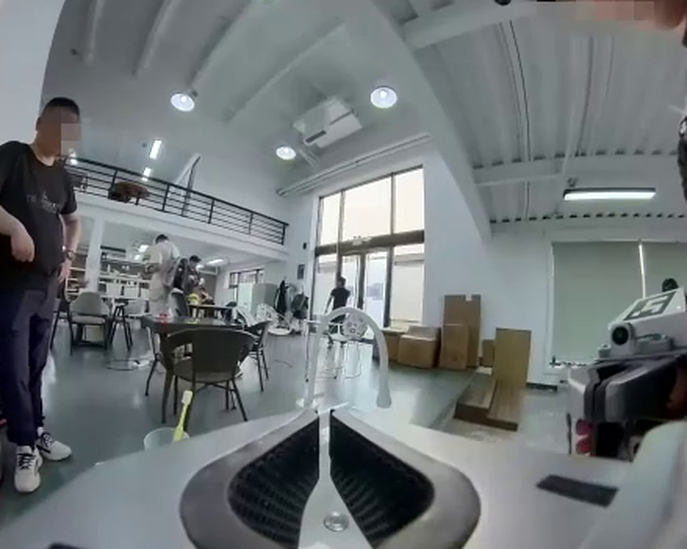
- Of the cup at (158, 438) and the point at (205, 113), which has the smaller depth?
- The cup at (158, 438)
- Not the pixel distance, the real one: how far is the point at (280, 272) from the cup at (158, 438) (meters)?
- 7.201 meters
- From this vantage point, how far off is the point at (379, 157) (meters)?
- 5.426 meters
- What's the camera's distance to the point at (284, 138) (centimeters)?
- 621.8 centimeters
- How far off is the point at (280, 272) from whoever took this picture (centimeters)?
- 728.0 centimeters
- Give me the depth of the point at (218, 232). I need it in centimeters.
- 565.1 centimeters
